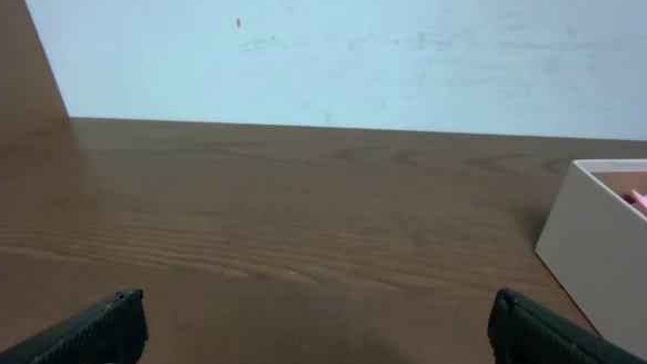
In the comparison between point (453, 207) and the pale wall near (342, 47), the closer to the camera is point (453, 207).
The distance between the lens and point (541, 144) is 56.5 centimeters.
Given point (488, 155) and point (458, 198), the farther one from the lens is point (488, 155).
In the depth comparison of point (620, 305) and point (485, 212), the closer one is point (620, 305).
The direct distance between point (453, 207) and the pale wall near (342, 47) works out to 28.5 centimeters.
Measured from the camera, point (133, 117) is 64.8 centimeters away.
